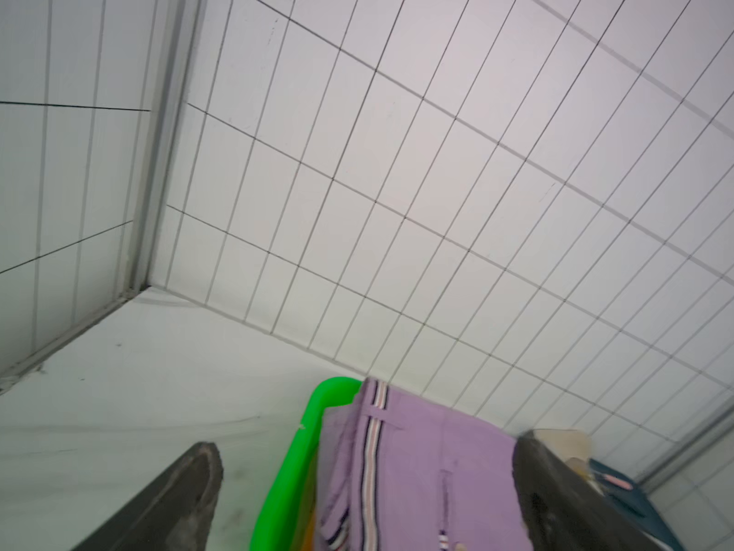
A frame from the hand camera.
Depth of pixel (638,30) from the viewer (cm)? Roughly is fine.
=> That's 43cm.
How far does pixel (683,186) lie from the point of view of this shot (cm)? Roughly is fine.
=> Close to 51cm.
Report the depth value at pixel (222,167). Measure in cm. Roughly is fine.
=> Roughly 47cm from the viewpoint.
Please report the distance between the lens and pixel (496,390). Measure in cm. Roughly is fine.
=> About 67cm.
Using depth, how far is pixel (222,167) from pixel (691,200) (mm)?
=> Straight line: 739mm.
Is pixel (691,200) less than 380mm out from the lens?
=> no
